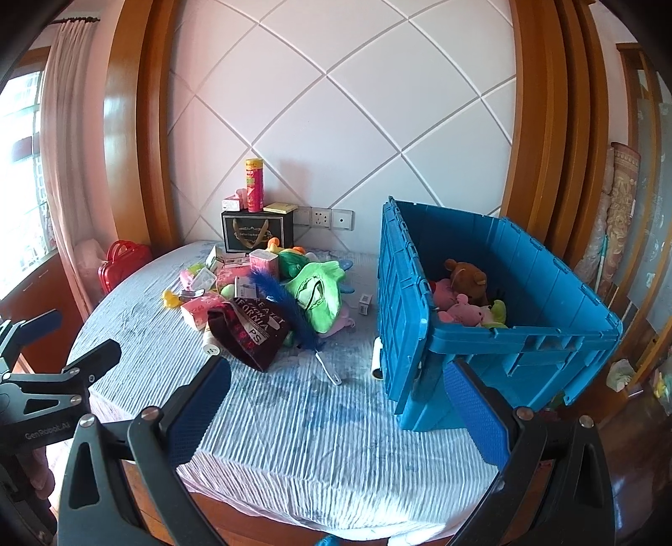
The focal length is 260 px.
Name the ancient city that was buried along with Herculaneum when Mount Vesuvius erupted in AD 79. Pompeii
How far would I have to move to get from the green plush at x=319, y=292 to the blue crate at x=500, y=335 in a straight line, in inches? About 17.8 inches
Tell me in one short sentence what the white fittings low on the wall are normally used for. They are normally used for plugging in electrical devices.
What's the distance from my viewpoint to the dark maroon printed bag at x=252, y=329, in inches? About 22.4 inches
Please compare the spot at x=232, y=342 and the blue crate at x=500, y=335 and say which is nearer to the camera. The blue crate at x=500, y=335
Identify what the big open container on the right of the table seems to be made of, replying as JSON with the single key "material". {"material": "plastic"}
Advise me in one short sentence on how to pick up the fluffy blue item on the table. Grip it gently by its thin handle so the fluffy part isn't crushed.
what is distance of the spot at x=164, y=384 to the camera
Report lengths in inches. About 18.3 inches
